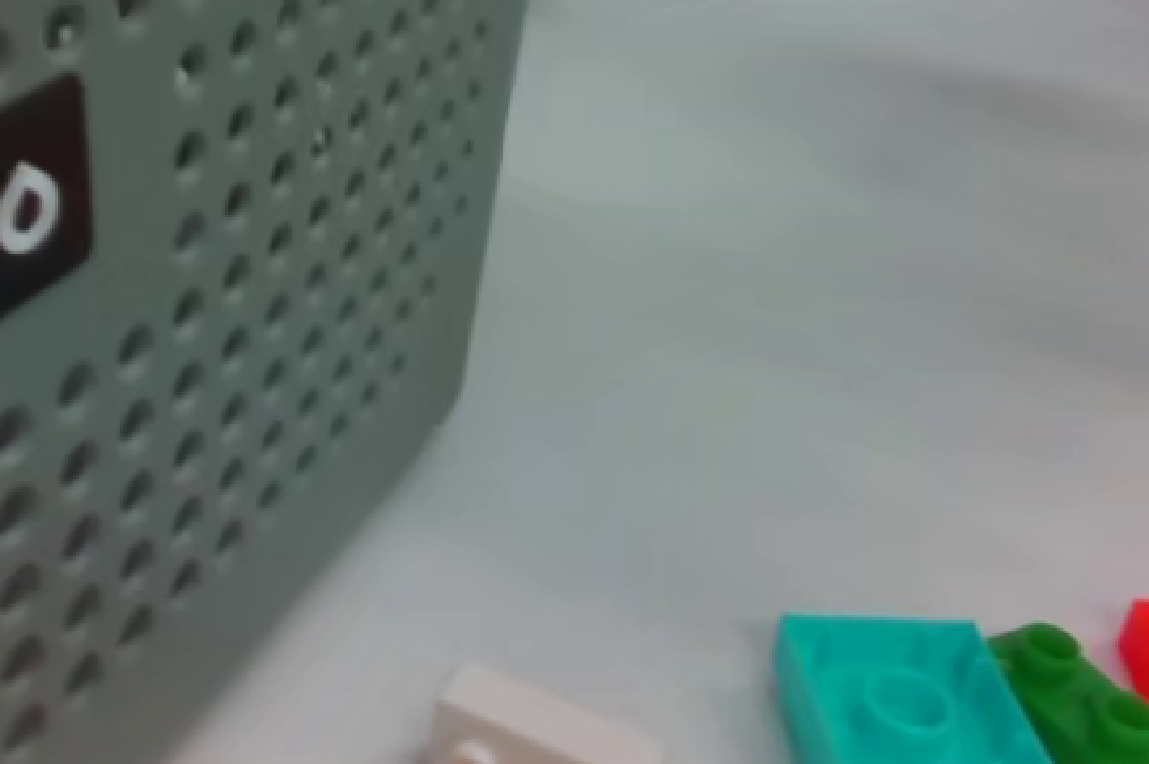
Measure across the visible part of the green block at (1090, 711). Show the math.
Actual size ≈ 1.5 cm
Edge pixels: (1049, 753), (1116, 686)
Size in the image = √((1116 - 1049)² + (753 - 686)²) = 95 px
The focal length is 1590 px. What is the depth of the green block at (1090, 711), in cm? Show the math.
Depth = focal length × actual size / size in the image = 1590 × 1.5 / 95 = 25.1 cm
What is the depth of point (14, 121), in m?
0.148
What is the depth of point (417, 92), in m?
0.230
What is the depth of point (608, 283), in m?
0.362
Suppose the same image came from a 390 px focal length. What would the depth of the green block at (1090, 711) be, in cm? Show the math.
Depth = focal length × actual size / size in the image = 390 × 1.5 / 95 = 6.2 cm
